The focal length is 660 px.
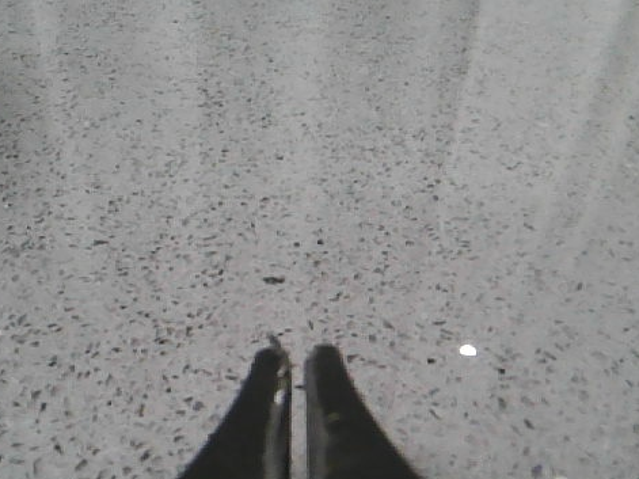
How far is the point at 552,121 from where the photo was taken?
28.0 centimetres

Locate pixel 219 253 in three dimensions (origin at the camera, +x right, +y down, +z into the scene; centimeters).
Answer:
(-3.0, 0.4, 20.0)

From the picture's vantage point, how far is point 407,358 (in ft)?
0.57

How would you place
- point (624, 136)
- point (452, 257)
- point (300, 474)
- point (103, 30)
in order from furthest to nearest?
point (103, 30)
point (624, 136)
point (452, 257)
point (300, 474)

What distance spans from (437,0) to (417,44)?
0.07 meters

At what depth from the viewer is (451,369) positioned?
0.564 ft

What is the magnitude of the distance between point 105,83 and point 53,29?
6.7 cm

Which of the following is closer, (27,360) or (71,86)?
(27,360)

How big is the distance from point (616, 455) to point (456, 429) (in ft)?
0.12

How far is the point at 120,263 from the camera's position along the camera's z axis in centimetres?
19.3

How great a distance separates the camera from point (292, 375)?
101mm

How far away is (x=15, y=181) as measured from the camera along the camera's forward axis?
0.724 feet

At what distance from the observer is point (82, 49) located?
0.999ft

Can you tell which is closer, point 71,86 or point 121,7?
point 71,86

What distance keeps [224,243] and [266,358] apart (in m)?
0.10

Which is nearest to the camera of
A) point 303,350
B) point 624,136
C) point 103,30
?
point 303,350

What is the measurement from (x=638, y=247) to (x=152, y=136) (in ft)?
0.56

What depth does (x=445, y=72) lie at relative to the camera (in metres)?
0.31

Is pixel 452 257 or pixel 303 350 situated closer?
pixel 303 350

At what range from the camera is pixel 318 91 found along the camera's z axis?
0.29 metres

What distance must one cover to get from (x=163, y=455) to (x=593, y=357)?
111 millimetres

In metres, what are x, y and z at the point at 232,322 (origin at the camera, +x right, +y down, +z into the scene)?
(-0.023, 0.022, 0.179)

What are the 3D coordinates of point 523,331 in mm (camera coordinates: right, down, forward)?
(55, 25, 184)
